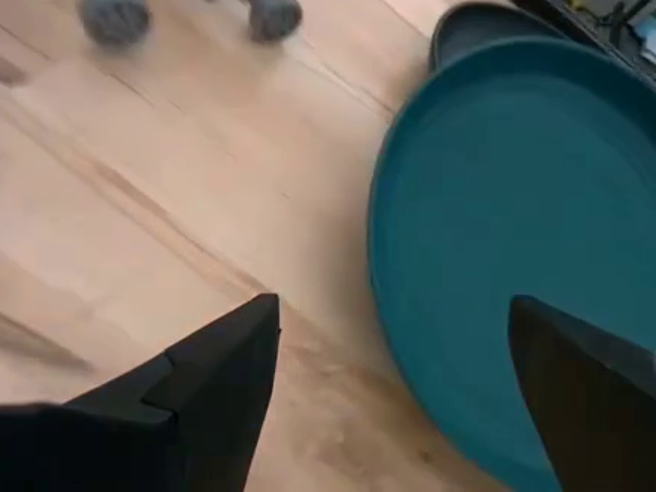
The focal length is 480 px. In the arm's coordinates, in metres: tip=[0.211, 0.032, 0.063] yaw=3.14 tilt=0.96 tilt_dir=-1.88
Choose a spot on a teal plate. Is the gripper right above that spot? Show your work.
Teal plate: at (556, 253)
Where the gripper would land: (289, 381)
Offset right in the image ≈ 0.113 m
Offset up in the image ≈ 0.061 m
Image right, in the arm's axes = (cos(yaw), sin(yaw)) = (cos(3.14), sin(3.14)) = (-1.000, 0.002)
Image up, in the arm's axes = (-sin(yaw), cos(yaw)) = (-0.002, -1.000)
Move = offset right × image right + offset up × image up = 0.113 × (-1.000, 0.002) + 0.061 × (-0.002, -1.000) = (-0.113, -0.061) m
Goal = tip + move = (0.211, 0.032) + (-0.113, -0.061) = (0.098, -0.029) m
Distance to move = √((-0.113)² + (-0.061)²) = 0.128 m
Lined up (within 0.02 m)? 0.128 ≥ 0.02, so no
